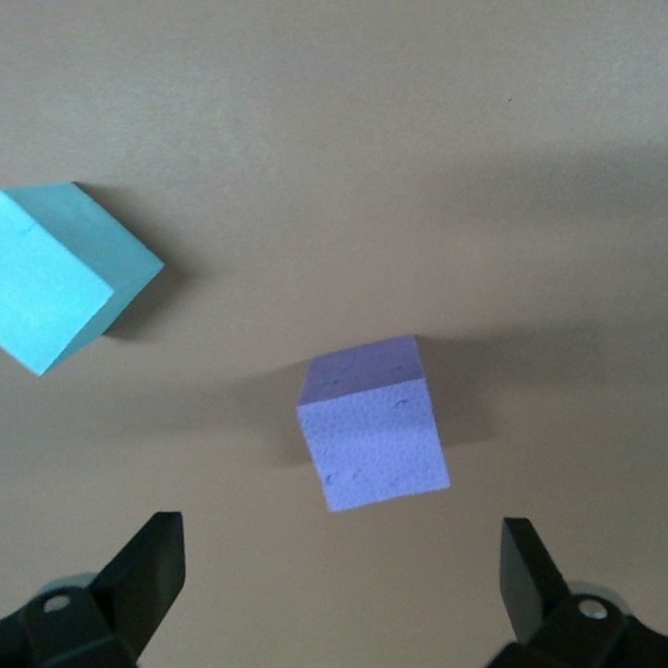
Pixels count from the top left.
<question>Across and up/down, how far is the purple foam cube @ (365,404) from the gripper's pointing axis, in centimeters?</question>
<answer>right 0.5 cm; up 2.4 cm</answer>
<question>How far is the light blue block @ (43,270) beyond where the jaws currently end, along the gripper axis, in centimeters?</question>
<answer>7.6 cm</answer>
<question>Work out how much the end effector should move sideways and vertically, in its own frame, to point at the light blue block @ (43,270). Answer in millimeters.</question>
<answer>left 135 mm; up 86 mm</answer>
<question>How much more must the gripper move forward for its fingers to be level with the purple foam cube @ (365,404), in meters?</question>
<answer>0.091 m</answer>
